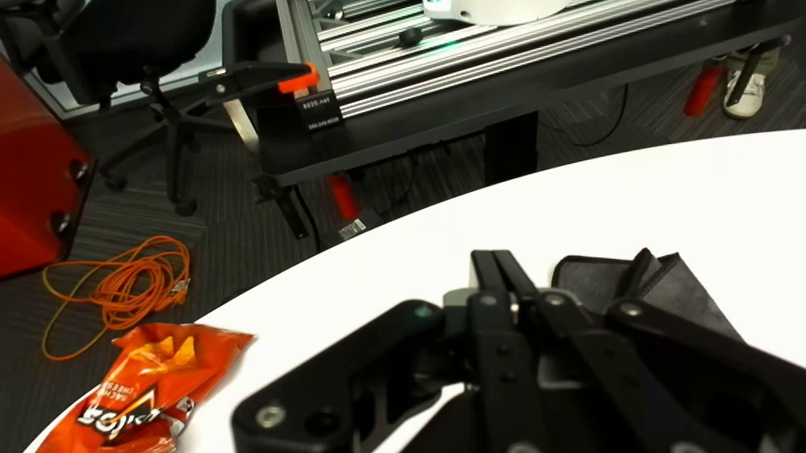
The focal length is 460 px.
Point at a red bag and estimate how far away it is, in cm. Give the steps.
Pixel: (145, 391)
Endpoints: (110, 368), (185, 424)
Span in the image = sqrt((185 - 110)^2 + (424 - 368)^2) = 94 px
True span: about 8.1 cm
Depth = focal length * true span / span in the image = 460 * 8.1 / 94 = 39.6 cm
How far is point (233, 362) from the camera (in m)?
0.411
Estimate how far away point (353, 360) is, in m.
0.101
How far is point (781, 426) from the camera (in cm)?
8.9
